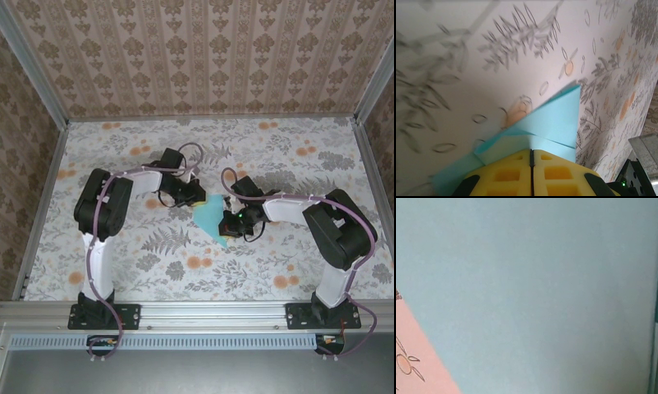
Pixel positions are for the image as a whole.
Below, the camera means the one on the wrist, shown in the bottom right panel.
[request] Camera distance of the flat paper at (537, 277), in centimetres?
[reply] roughly 8.0 cm
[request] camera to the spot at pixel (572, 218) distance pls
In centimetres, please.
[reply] roughly 7.0 cm
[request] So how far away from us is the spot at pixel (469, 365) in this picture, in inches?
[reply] roughly 4.3 in
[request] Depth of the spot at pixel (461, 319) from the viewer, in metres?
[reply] roughly 0.104 m
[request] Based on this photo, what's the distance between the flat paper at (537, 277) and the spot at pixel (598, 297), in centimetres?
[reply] roughly 1.5 cm
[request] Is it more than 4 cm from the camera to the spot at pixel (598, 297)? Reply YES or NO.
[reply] YES
